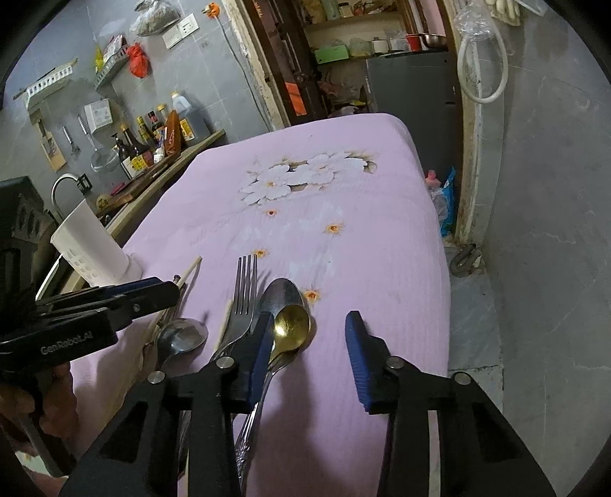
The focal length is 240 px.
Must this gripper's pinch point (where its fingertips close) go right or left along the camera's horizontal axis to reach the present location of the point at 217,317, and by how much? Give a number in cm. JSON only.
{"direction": "left", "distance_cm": 7.0}

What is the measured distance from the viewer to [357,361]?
3.59 inches

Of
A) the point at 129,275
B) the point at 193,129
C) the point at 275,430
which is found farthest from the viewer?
the point at 193,129

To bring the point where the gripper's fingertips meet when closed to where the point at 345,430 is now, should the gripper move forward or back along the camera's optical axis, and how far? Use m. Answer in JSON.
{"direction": "back", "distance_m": 0.036}

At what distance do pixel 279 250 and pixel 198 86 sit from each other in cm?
91.4

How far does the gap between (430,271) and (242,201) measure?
23.7cm

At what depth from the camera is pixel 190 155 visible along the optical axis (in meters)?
0.672

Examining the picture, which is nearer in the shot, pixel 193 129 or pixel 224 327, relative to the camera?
pixel 224 327

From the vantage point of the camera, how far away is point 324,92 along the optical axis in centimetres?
139.7

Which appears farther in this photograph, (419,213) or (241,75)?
(241,75)

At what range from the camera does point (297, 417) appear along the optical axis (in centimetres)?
10.4

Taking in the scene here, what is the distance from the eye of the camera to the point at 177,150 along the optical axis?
0.761 m

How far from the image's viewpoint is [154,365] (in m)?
0.143

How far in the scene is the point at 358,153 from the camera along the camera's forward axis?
0.293 meters

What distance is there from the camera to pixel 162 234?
310 mm

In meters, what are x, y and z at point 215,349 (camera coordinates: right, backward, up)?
(-0.064, -0.146, -0.064)

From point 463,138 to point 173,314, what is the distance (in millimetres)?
1013

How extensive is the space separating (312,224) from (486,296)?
0.970 meters

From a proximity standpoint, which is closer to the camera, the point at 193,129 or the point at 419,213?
the point at 419,213

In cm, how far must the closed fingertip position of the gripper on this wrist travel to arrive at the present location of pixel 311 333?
1.2

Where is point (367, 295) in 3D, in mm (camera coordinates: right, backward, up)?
(38, -144, -24)

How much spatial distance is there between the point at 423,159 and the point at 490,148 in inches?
19.28

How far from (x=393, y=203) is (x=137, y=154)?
3.397 feet

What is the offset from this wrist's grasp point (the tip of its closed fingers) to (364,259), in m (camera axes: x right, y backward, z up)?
(0.040, -0.034, 0.035)

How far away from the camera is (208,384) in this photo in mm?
65

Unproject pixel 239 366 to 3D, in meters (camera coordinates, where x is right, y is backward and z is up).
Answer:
(-0.025, -0.078, -0.040)

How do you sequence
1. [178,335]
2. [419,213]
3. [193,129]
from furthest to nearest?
[193,129] > [419,213] > [178,335]
